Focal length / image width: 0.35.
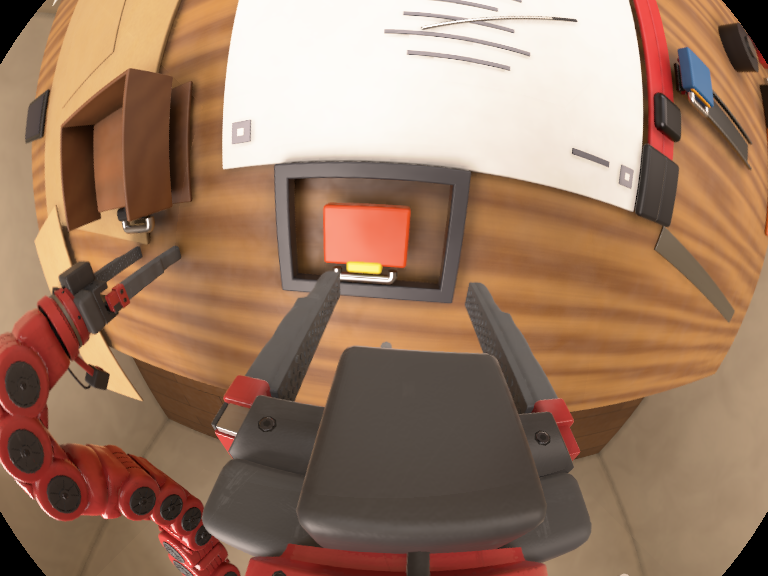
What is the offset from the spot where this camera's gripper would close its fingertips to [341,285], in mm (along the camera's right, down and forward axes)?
(-51, -3, 73)

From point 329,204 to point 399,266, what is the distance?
0.250ft

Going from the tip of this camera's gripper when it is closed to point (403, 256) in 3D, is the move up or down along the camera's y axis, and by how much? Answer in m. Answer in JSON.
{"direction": "up", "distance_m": 0.026}

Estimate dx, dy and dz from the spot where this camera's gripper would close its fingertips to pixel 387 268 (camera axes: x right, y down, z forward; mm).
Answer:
(-9, -19, 89)

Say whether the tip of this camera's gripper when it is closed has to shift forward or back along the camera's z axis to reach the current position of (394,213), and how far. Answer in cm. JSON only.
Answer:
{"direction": "forward", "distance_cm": 3.3}

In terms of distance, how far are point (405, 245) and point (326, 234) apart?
65 mm

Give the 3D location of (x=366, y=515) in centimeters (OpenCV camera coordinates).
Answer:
(-0.2, 2.5, 2.2)

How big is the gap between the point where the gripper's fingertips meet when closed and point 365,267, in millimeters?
61

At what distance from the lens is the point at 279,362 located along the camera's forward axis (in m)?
0.087

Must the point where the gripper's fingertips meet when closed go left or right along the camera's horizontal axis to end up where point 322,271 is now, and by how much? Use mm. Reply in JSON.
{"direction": "left", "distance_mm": 74}

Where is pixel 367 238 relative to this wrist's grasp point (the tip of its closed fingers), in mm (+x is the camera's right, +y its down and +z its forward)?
(-26, -40, 43)

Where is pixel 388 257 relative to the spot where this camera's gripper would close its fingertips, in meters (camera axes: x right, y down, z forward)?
(-0.009, -0.025, 0.048)

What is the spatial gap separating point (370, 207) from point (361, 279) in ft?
0.205

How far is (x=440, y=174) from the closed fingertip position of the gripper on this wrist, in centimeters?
9.8

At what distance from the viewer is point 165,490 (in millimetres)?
185

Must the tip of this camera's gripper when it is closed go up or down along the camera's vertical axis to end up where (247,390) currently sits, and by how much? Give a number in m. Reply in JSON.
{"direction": "down", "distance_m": 0.031}

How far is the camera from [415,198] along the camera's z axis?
227 mm

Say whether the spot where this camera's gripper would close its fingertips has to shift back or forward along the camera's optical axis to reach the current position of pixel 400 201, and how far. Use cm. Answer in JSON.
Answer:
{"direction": "forward", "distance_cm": 6.1}

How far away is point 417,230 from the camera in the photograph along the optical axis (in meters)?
0.239

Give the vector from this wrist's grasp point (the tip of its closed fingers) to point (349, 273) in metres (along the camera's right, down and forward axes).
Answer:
(-0.042, -0.013, 0.062)
